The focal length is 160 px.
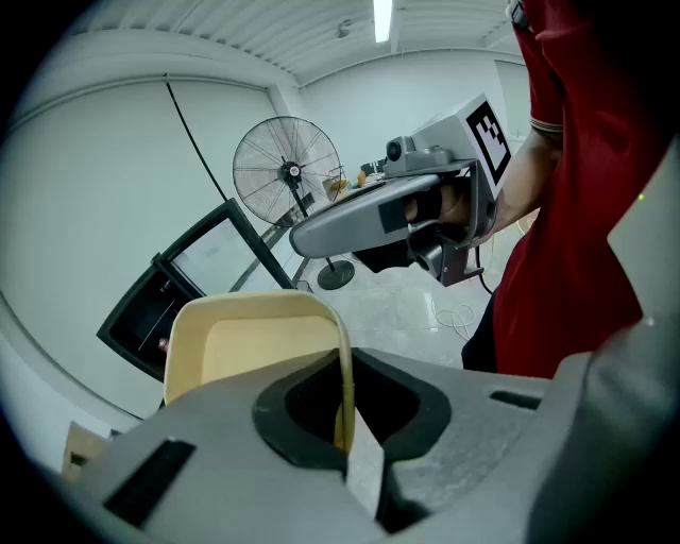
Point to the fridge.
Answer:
(149, 312)

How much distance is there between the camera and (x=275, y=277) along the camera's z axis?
58.5 centimetres

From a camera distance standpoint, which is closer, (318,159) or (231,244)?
(231,244)

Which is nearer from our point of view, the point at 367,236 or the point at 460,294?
the point at 367,236

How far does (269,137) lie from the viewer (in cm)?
85.6

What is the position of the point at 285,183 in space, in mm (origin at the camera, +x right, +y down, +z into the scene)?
(-415, -653, 1064)

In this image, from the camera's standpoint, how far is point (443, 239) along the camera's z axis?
0.125 metres

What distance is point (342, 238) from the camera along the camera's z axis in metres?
0.102

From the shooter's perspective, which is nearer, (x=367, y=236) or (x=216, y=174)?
(x=367, y=236)

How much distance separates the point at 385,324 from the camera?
1.101 metres

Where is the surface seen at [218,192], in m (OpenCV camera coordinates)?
(-1.195, -0.764, 1.239)

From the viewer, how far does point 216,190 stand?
1.219m

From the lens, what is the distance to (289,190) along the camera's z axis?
1.132 m

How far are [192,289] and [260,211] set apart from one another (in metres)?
0.694

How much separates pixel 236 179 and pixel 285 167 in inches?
13.68

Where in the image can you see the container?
[255,339]

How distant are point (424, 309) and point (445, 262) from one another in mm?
1095

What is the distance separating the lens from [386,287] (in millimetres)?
1345

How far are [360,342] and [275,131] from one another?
5.281 ft
